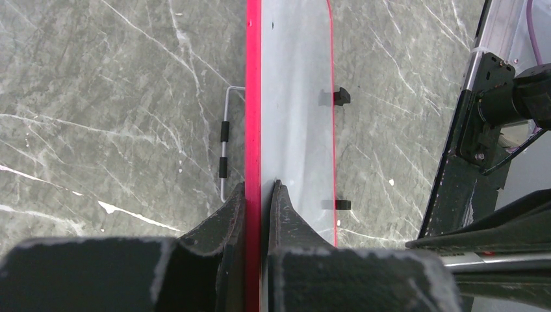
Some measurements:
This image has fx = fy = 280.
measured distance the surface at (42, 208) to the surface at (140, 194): 103 mm
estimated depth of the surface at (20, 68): 319 mm
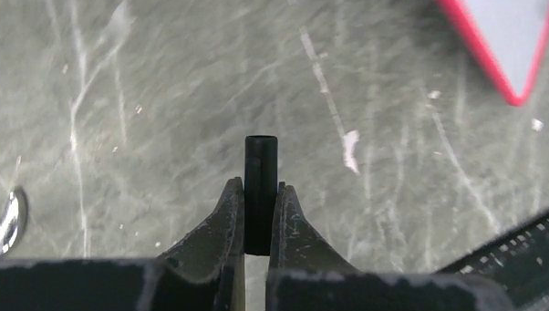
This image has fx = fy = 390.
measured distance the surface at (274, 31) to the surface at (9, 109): 175 mm
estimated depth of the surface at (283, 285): 34 mm
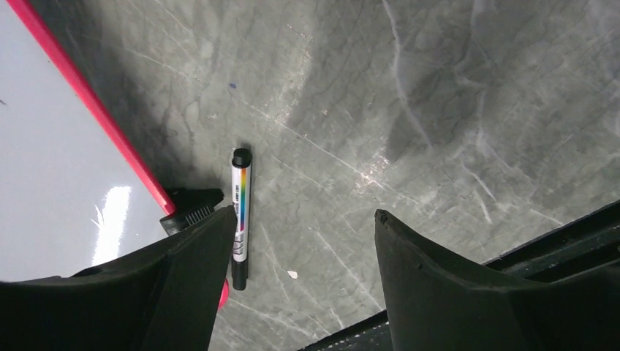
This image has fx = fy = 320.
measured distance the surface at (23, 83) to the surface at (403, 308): 186 mm
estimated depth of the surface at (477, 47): 121 mm
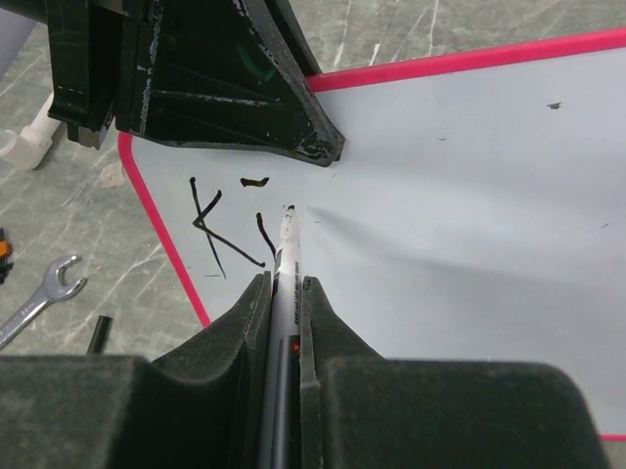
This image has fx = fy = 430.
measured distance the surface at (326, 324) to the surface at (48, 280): 458 mm
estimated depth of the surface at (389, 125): 178 mm
